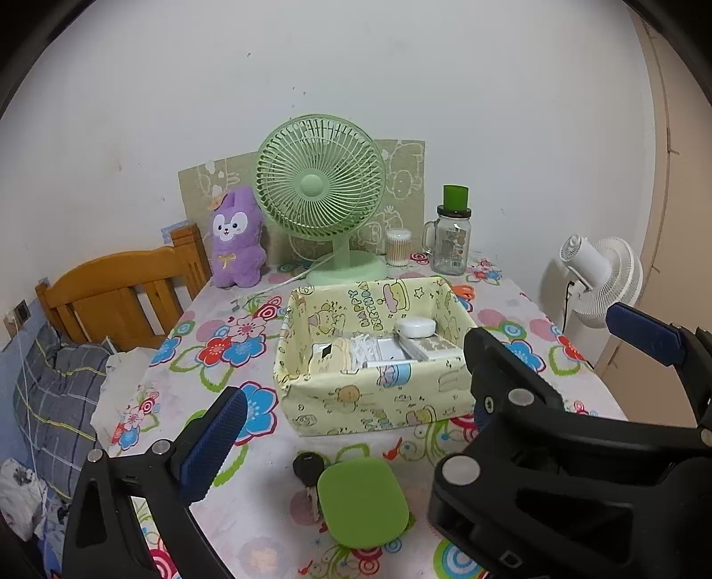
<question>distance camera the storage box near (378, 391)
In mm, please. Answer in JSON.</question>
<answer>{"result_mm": 225}</answer>
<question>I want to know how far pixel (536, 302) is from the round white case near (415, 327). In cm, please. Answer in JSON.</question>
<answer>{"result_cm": 74.2}</answer>
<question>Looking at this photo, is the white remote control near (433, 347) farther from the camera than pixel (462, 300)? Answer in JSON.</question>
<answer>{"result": false}</answer>
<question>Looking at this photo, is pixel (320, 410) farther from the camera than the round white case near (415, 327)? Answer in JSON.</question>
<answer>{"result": false}</answer>
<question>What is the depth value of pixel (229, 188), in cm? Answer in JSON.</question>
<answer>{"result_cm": 55.1}</answer>
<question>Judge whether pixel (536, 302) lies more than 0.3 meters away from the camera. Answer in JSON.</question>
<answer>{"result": true}</answer>
